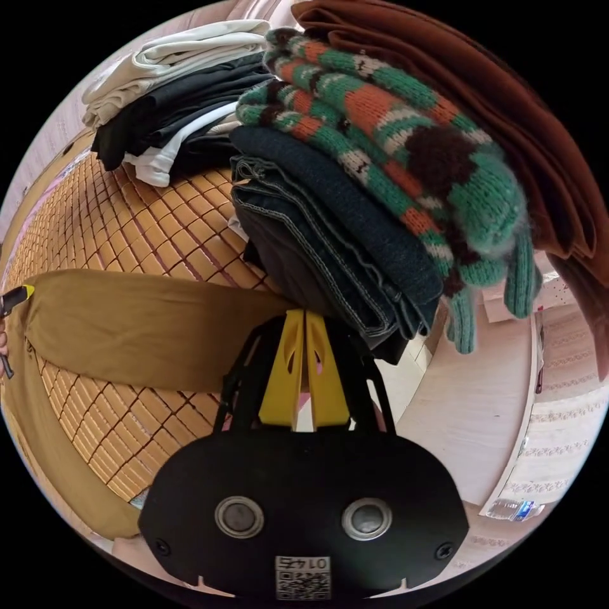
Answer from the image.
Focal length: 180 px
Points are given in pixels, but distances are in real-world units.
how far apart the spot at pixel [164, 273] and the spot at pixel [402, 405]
127.6 cm.
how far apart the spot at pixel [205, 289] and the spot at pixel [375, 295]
15.2 cm.
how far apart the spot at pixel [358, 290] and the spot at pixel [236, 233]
15.3 cm.
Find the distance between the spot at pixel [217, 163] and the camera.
18.7 cm.
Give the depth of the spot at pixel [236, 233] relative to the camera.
18.0 cm.
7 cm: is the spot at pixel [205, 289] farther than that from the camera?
Yes.
